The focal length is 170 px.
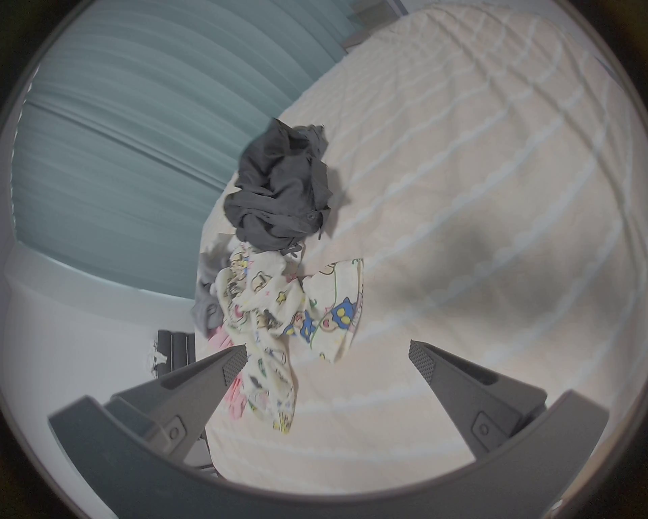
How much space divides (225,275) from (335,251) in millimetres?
230

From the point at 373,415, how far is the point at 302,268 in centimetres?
24.3

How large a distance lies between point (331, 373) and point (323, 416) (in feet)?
0.226

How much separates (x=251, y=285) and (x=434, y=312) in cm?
24.7

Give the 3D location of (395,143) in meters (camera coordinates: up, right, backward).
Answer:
(0.197, 0.121, -0.250)

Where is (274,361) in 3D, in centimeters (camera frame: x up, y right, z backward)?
(-16.5, -8.0, -25.4)

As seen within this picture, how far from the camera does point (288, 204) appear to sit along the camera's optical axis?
0.242 meters

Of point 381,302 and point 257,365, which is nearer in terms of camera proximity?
point 381,302

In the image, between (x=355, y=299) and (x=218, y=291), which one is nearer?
(x=355, y=299)

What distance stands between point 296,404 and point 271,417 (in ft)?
0.280

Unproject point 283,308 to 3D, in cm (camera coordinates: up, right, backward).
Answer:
(-7.4, -6.0, -25.5)

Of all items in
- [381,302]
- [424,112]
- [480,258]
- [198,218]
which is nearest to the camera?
[480,258]

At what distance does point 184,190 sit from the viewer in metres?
1.063

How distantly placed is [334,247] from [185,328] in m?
2.310

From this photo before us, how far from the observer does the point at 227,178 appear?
3.798 feet

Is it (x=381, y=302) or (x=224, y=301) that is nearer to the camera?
(x=381, y=302)

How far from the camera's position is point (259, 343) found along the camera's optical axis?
0.864 feet

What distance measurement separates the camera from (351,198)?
0.278 metres

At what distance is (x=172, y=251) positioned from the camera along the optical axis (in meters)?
1.391

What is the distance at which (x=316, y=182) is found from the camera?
24.2 centimetres

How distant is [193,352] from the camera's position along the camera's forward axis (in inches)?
60.11

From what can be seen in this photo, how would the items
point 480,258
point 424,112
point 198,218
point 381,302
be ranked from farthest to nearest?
1. point 198,218
2. point 424,112
3. point 381,302
4. point 480,258

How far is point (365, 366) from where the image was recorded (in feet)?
0.612
